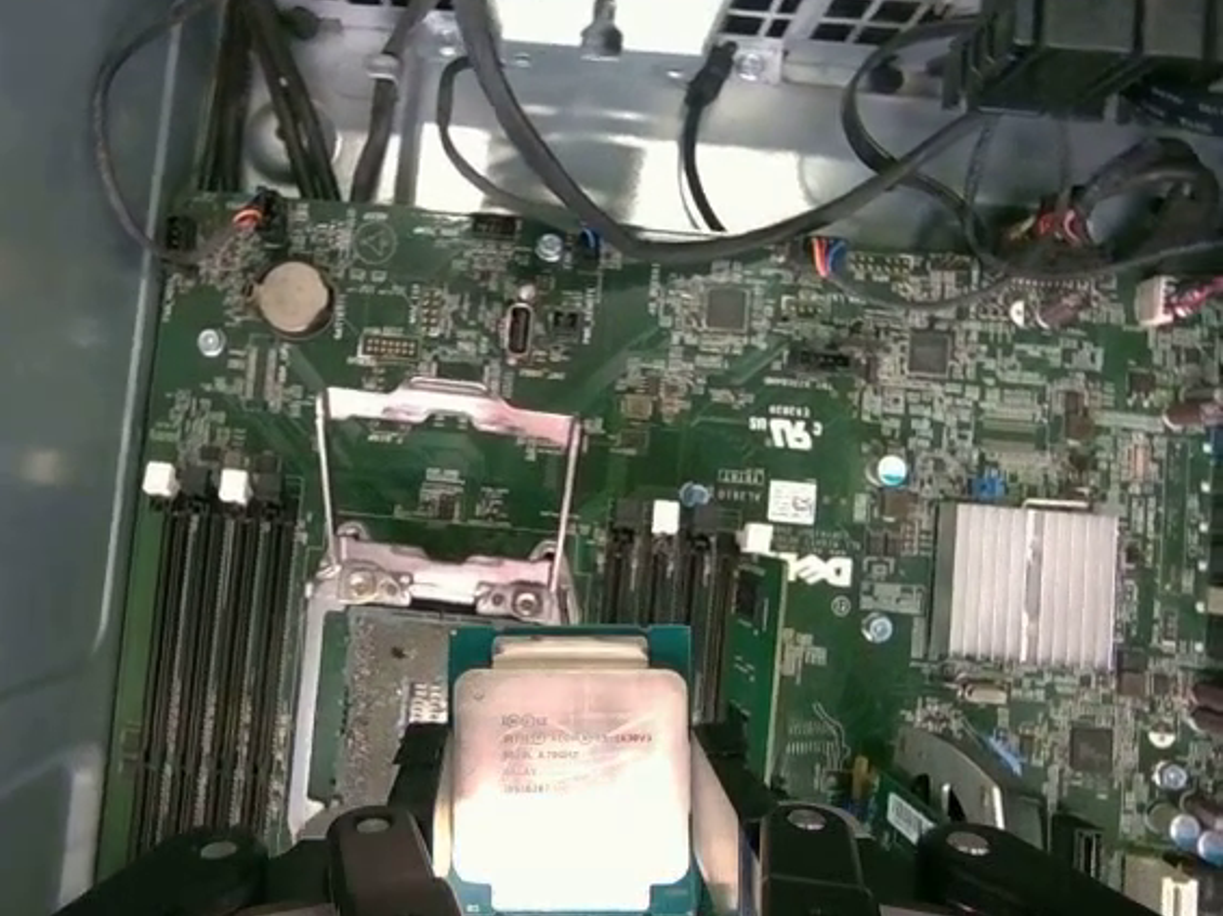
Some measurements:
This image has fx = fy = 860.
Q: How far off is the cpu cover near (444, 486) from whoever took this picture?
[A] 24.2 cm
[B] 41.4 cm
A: [A]
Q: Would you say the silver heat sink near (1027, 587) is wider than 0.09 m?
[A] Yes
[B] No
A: [B]
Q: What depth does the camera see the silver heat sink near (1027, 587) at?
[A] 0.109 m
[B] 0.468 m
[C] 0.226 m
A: [C]
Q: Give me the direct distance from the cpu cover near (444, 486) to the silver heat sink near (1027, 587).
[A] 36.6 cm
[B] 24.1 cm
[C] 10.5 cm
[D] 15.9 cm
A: [D]
